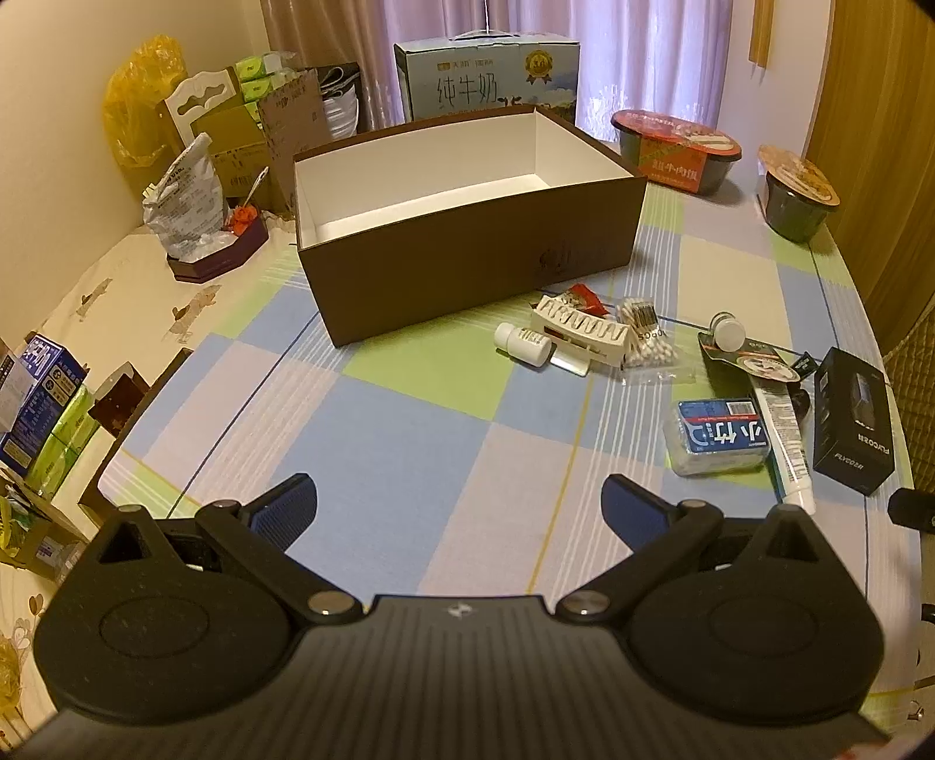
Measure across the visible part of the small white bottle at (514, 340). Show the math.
True size ≈ 5.2 cm
Edge pixels: (495, 332), (548, 354)
Apparent size = √((548 - 495)² + (354 - 332)²) = 57 px
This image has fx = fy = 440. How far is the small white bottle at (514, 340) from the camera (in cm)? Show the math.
Distance from the camera = focal length × true size / apparent size = 440 × 5.2 / 57 = 40.1 cm
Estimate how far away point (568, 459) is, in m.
0.325
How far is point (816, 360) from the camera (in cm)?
36.3
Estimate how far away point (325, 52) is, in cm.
146.6
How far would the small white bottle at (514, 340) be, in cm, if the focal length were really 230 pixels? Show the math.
Distance from the camera = focal length × true size / apparent size = 230 × 5.2 / 57 = 21.0 cm
